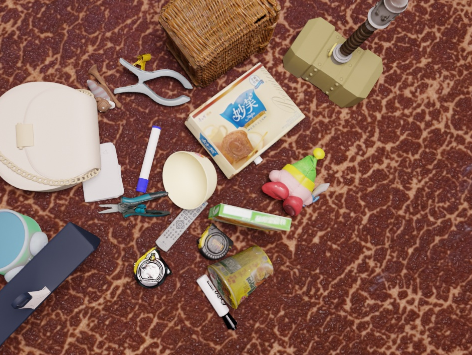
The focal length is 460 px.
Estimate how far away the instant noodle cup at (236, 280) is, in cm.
92.6
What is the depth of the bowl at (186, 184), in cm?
94.1
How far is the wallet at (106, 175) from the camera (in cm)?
95.5
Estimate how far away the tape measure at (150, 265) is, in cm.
93.3
